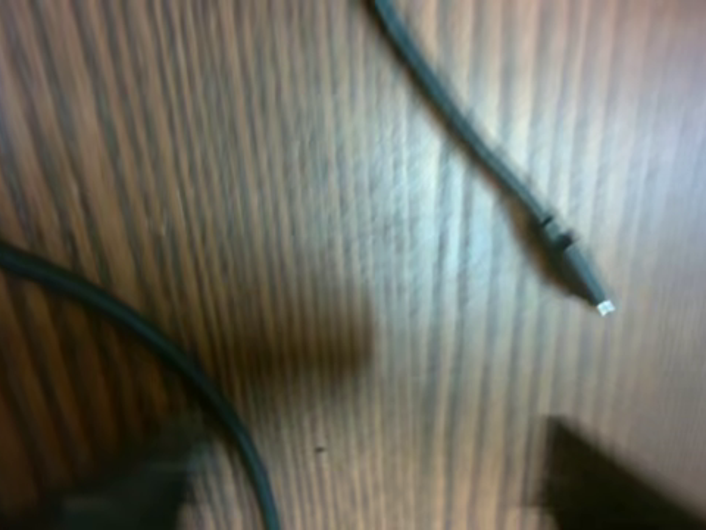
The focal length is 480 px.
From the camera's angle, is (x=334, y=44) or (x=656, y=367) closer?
(x=334, y=44)

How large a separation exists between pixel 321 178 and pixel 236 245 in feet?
0.071

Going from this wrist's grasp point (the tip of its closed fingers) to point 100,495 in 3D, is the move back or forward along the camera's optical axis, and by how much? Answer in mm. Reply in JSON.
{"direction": "back", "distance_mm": 28}

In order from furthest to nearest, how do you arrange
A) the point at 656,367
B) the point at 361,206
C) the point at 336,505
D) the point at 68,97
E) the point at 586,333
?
1. the point at 656,367
2. the point at 586,333
3. the point at 336,505
4. the point at 361,206
5. the point at 68,97

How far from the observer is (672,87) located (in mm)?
133

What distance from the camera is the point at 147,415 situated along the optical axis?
98 mm

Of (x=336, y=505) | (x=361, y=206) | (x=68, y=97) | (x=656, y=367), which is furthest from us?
(x=656, y=367)

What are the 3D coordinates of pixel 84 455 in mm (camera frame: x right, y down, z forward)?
(-53, 38, 95)

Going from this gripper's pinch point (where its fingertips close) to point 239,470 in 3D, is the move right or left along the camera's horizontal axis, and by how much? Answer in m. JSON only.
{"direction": "left", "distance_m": 0.029}

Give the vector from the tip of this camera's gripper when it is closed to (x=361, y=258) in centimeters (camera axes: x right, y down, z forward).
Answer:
(-0.1, -3.6, 1.3)

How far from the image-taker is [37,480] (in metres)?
0.093

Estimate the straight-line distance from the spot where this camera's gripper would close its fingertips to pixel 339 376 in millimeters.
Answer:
22

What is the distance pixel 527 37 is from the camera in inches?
4.27

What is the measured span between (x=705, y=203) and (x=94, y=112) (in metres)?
0.179

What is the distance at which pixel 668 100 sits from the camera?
134mm

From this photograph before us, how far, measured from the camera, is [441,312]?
12.2 centimetres

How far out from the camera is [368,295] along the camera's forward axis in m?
0.111

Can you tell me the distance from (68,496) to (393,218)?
76mm

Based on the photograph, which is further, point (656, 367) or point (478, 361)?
point (656, 367)

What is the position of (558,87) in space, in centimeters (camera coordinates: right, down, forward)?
(5.1, -4.4, 11.6)

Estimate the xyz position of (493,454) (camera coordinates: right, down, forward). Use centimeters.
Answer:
(4.4, 5.9, 14.7)

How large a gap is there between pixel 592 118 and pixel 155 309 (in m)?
0.116

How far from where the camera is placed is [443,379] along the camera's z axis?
12.9 cm

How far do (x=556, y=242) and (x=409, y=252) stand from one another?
0.046 metres

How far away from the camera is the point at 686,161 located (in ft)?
0.476

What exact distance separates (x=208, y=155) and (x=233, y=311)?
0.103 feet
